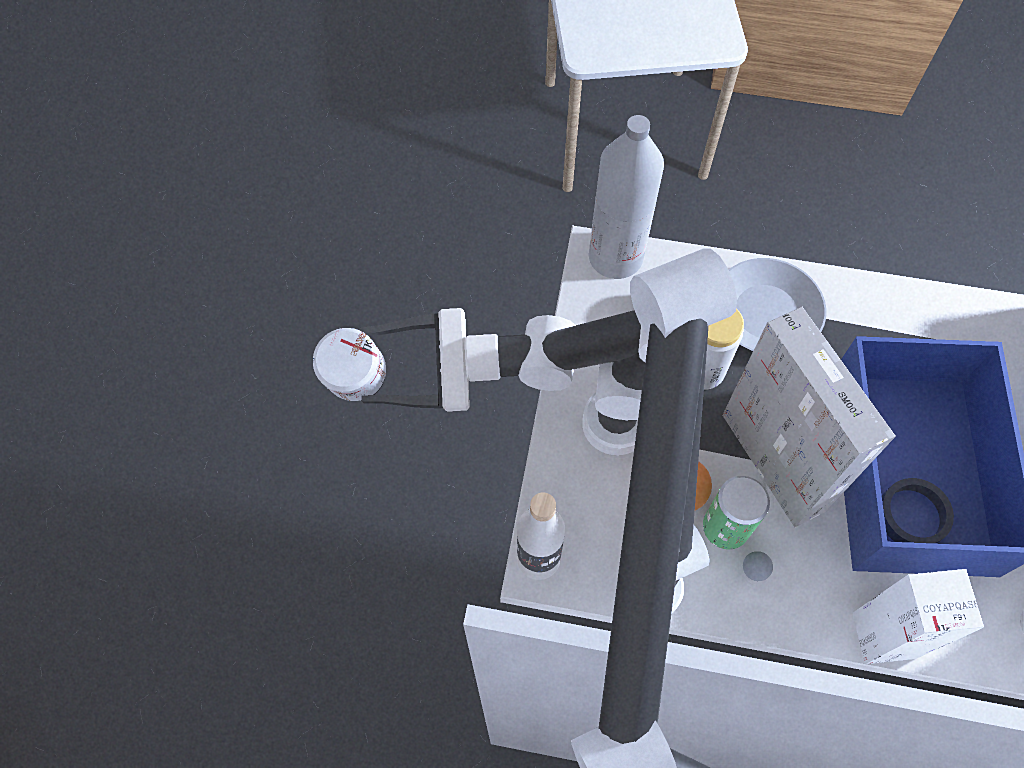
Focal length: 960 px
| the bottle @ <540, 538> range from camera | 1.2 meters |
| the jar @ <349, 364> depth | 1.3 meters |
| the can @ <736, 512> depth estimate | 1.2 meters |
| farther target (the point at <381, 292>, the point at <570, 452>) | the point at <381, 292> |
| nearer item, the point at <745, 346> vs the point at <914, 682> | the point at <745, 346> |
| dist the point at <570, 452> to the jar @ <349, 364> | 0.3 meters |
